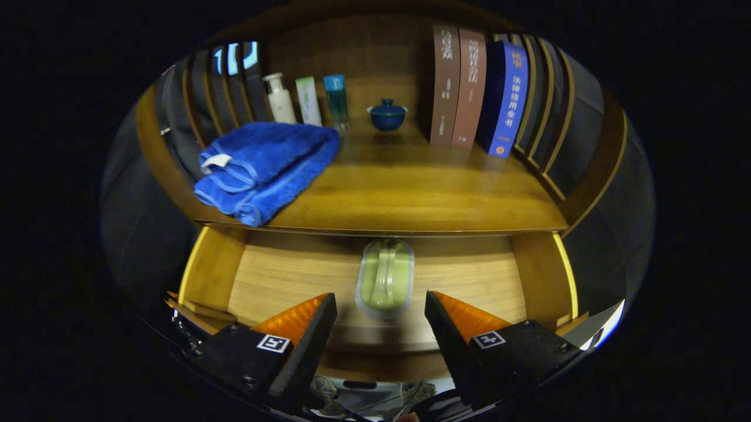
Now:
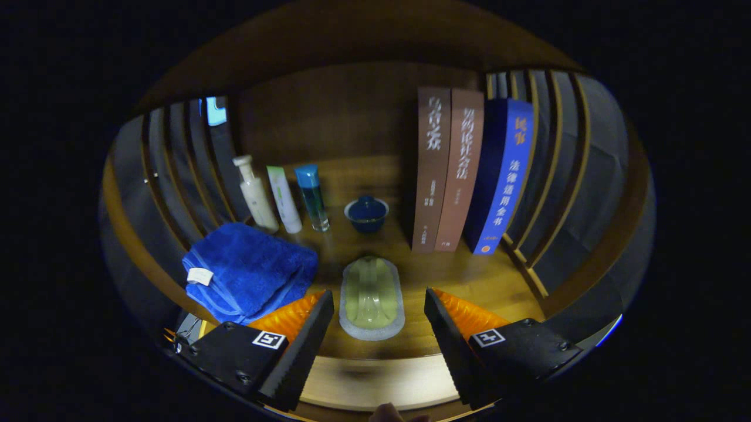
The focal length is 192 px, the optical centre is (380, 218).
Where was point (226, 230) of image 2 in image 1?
[249, 126]
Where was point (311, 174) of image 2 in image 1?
[338, 80]
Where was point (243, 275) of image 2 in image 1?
[264, 148]
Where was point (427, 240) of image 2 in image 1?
[445, 131]
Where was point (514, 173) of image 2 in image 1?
[517, 85]
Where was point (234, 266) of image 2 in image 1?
[256, 144]
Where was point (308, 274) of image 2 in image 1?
[330, 152]
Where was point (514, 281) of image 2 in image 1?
[531, 182]
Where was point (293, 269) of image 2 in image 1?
[317, 140]
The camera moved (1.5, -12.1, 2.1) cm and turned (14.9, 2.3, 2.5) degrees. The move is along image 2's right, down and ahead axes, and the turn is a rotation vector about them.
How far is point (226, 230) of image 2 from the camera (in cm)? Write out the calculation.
Same point in image 1: (249, 126)
Lens distortion: too large to triangulate
Depth by eye ~ 23.3 cm
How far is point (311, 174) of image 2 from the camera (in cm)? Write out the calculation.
Same point in image 1: (338, 80)
Lens distortion: too large to triangulate
Depth by eye ~ 27.9 cm
